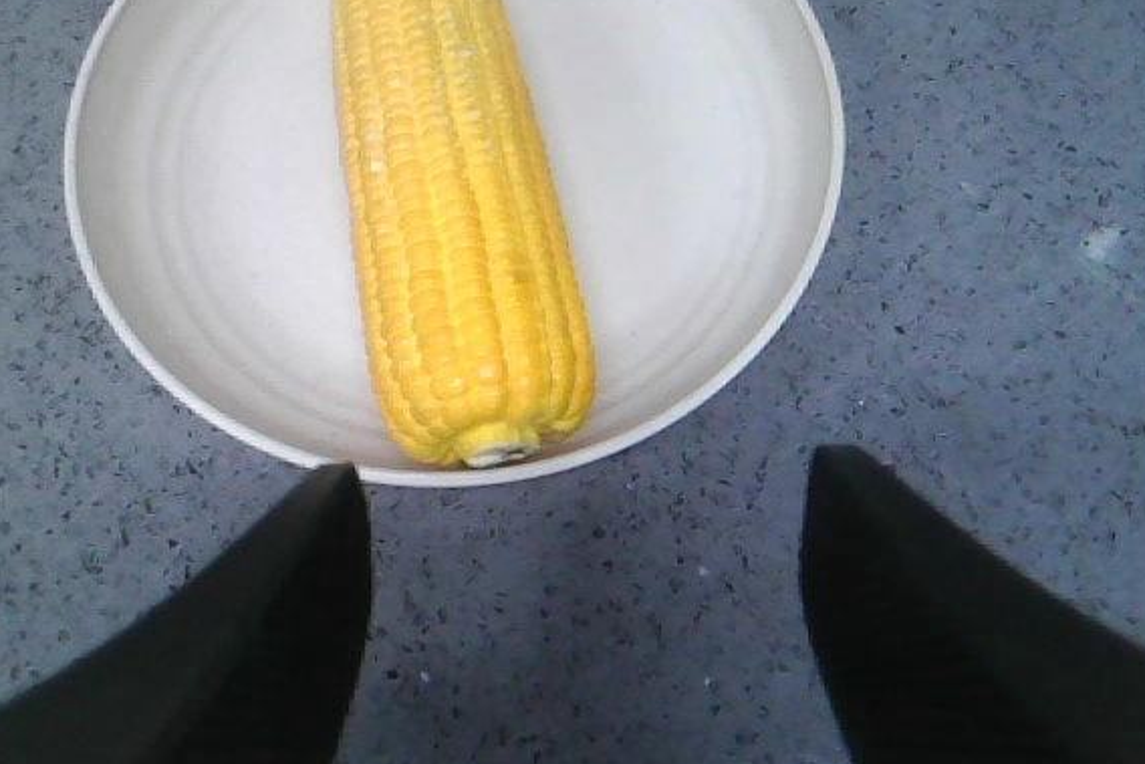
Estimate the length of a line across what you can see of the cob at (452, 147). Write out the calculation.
Real size ~ 4.6 cm
Edge pixels: (344, 165), (539, 133)
Size in pixels = sqrt((539 - 344)**2 + (165 - 133)**2) = 198 px
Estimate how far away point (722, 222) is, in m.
0.26
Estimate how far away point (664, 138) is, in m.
0.28
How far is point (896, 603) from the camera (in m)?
0.09
